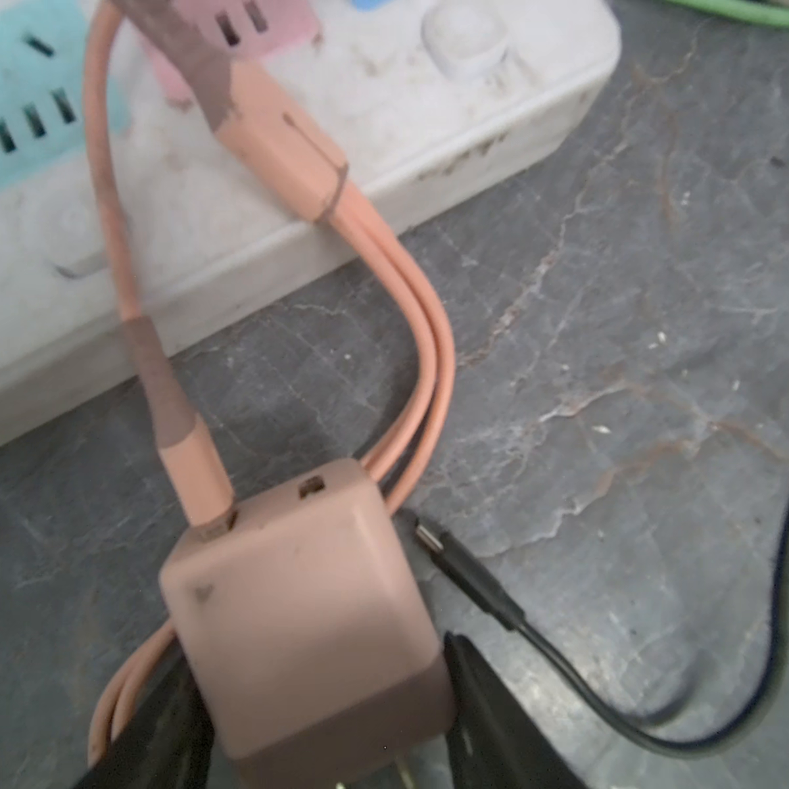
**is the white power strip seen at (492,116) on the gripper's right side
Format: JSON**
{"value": true}

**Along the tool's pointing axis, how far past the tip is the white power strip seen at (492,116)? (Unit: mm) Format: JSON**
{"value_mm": 41}

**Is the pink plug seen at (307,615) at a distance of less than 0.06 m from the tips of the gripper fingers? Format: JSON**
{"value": true}

